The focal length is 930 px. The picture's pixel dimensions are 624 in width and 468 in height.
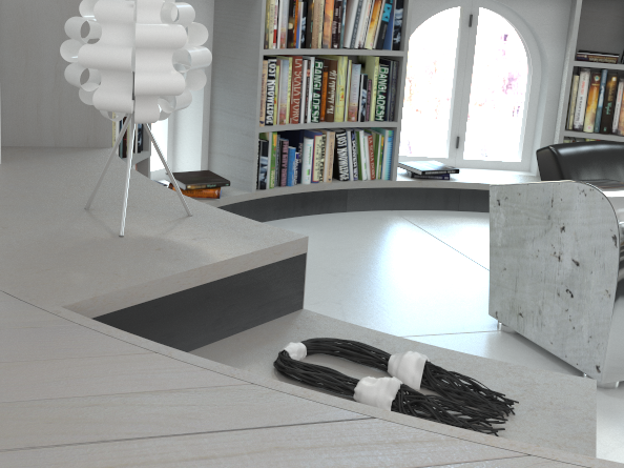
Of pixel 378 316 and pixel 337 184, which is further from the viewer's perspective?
pixel 337 184

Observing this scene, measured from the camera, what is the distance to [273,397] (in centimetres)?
129

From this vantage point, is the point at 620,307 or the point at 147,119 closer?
the point at 147,119

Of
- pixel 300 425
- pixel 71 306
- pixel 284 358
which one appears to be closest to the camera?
pixel 300 425

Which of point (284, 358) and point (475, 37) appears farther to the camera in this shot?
point (475, 37)

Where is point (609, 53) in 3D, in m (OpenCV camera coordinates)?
(1.68, -1.02, 5.31)

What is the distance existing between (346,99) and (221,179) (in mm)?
905

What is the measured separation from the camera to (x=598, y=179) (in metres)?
3.23

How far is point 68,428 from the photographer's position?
3.81 feet

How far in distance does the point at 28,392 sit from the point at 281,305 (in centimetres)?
89

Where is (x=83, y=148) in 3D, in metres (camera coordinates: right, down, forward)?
(-0.72, -0.27, 2.92)

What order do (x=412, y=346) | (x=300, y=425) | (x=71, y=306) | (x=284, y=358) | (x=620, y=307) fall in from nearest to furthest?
(x=300, y=425) → (x=71, y=306) → (x=284, y=358) → (x=412, y=346) → (x=620, y=307)

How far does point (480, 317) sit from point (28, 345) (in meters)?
2.57

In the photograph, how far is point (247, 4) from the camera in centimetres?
461

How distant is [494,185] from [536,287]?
440 mm

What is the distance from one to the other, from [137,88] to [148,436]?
95 centimetres

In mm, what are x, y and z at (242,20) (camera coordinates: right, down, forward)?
(-352, -1073, 4650)

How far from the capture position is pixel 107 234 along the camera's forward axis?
2.01 meters

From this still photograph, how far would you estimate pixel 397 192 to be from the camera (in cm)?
534

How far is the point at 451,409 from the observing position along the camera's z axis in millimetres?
1664

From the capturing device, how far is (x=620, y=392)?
311 centimetres

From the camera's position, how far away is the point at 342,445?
1.17m

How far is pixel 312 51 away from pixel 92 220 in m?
2.93
